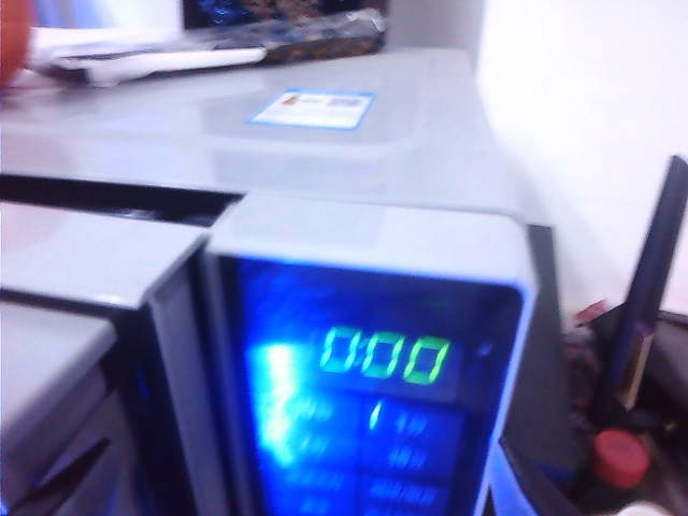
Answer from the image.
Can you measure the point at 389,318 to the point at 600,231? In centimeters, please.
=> Approximately 45.3 centimetres.
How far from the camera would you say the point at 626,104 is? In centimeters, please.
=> Approximately 44.1 centimetres.
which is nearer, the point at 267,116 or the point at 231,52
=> The point at 267,116.
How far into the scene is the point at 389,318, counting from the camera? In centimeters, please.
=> Approximately 12.1 centimetres.
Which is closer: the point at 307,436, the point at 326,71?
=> The point at 307,436.
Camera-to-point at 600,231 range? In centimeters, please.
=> Approximately 50.0 centimetres.
